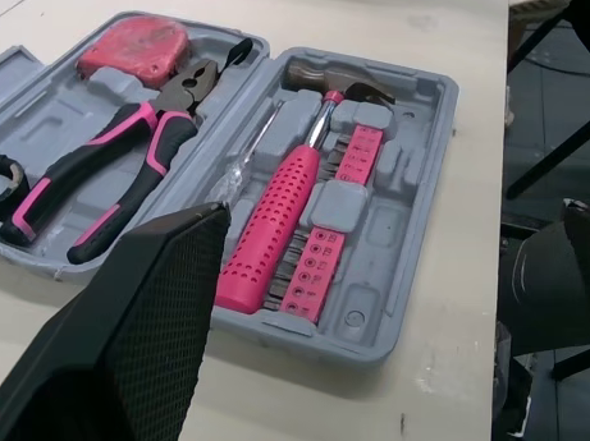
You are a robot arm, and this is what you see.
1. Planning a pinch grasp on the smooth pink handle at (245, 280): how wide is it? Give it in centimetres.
2.0 cm
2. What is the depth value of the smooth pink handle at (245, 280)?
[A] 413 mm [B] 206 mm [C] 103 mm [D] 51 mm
[B] 206 mm
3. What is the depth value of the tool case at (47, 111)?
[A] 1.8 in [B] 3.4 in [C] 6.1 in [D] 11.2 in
[D] 11.2 in
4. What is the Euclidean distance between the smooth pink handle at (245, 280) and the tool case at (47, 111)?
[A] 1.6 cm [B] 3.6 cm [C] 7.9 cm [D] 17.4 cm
[D] 17.4 cm
